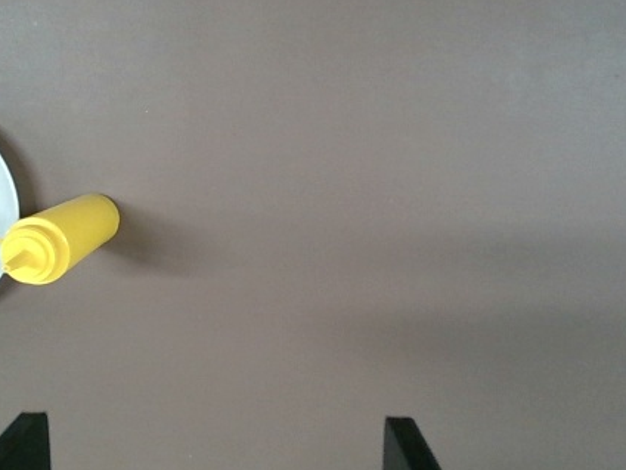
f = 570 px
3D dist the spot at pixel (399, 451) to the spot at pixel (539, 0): 48cm
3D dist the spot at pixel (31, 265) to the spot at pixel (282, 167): 23cm
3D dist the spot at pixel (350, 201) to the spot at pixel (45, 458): 40cm
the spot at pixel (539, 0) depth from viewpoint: 50cm
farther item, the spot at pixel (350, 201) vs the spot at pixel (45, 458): The spot at pixel (350, 201)
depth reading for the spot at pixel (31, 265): 37cm
